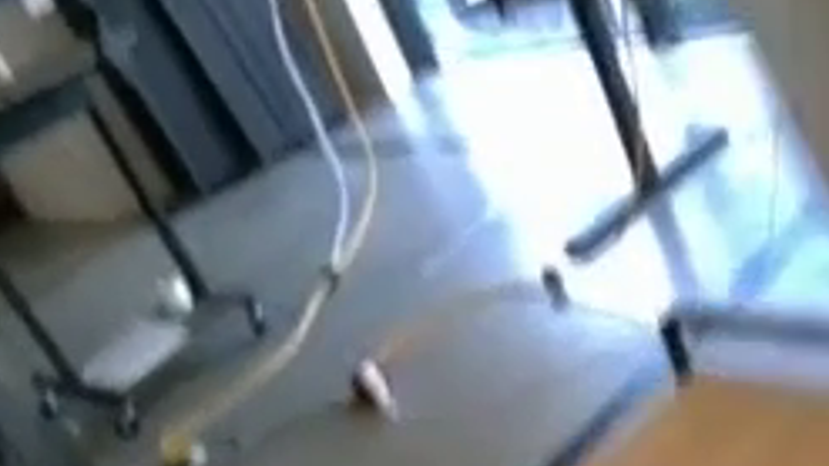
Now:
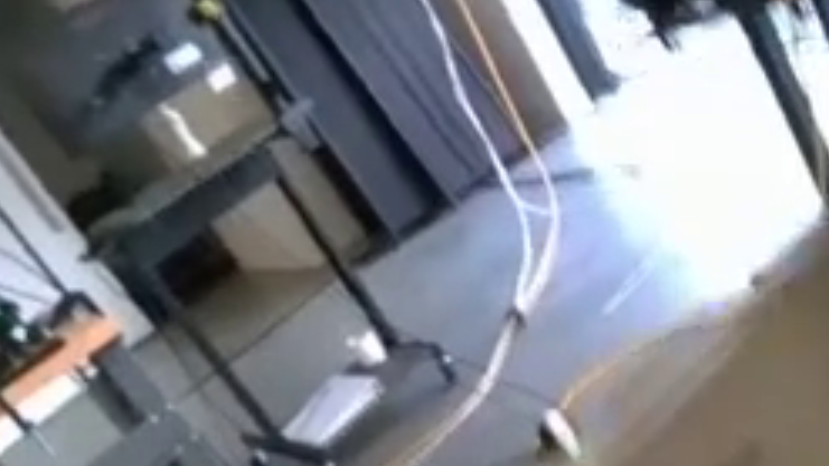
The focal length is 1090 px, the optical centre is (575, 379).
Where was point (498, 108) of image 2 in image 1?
[319, 72]
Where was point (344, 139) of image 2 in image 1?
[155, 87]
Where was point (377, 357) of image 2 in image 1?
[184, 305]
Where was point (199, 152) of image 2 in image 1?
[6, 75]
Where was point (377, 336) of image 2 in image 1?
[185, 285]
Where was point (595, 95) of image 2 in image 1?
[418, 70]
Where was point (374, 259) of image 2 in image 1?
[182, 212]
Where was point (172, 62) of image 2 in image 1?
out of view
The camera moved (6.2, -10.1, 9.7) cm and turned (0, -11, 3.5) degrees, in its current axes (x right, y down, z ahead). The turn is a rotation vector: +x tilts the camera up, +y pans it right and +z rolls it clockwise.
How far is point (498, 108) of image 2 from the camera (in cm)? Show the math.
Same point in image 1: (319, 72)
Lens distortion: small
With the camera's turn undone = (319, 72) rotated by (0, 11, -3.5) degrees = (515, 90)
Shift in y = 90 - 108 = -18 px
Pixels from centre = 90 - 379 = -289 px
Depth = (focal length · move down - pixels from centre · move ahead) / shift = (1090 · (-10.1) - (-289) · 9.7) / (-18) = (-11009 - (-2803.3)) / (-18) = -8205.7 / (-18) = 455.9 cm
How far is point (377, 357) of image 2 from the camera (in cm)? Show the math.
Same point in image 1: (184, 305)
Lens distortion: small
With the camera's turn undone = (184, 305) rotated by (0, 11, -3.5) degrees = (404, 325)
Shift in y = 325 - 357 = -32 px
Pixels from centre = 325 - 379 = -54 px
Depth = (focal length · move down - pixels from centre · move ahead) / shift = (1090 · (-10.1) - (-54) · 9.7) / (-32) = (-11009 - (-523.8)) / (-32) = -10485.2 / (-32) = 327.7 cm
